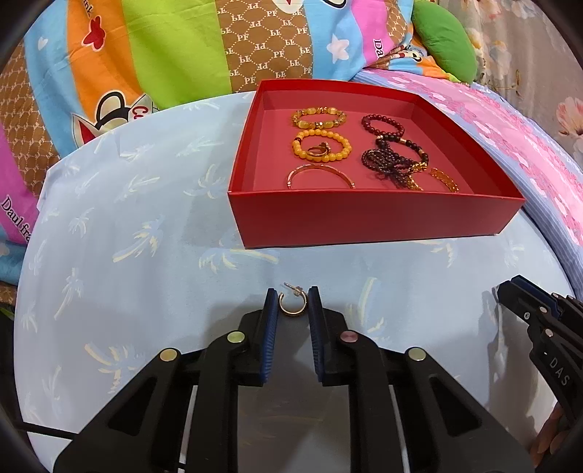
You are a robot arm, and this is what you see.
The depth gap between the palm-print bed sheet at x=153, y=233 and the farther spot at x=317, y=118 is 10.9 centimetres.
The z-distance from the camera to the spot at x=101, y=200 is 18.7 centimetres.
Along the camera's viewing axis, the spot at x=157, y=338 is 10.9 centimetres out.
